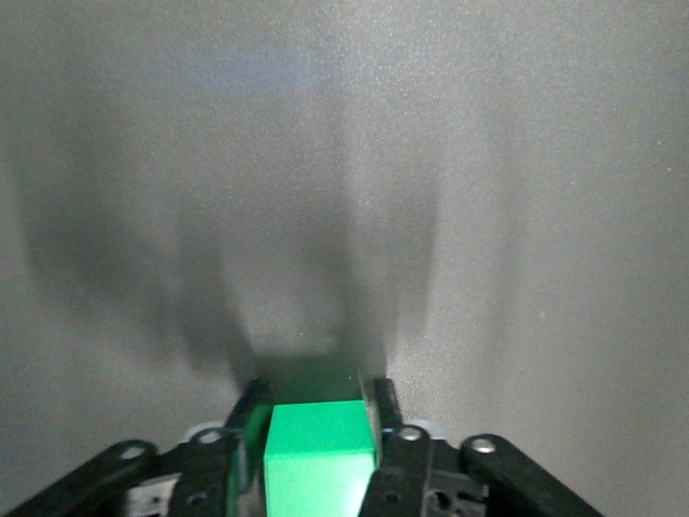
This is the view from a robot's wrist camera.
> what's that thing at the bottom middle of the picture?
a bright green block
> How far away from the viewer does the green cube at pixel x=318, y=446 sit? Measure in centimetres.
13.3 centimeters
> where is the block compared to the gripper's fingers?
the block is between the two black gripper fingers.
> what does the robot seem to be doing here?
gripping a green block
> When you look at this picture and think about how far things are from the camera, which would you say is nearer, the surface at x=426, y=486 or the surface at x=619, y=415?
the surface at x=426, y=486
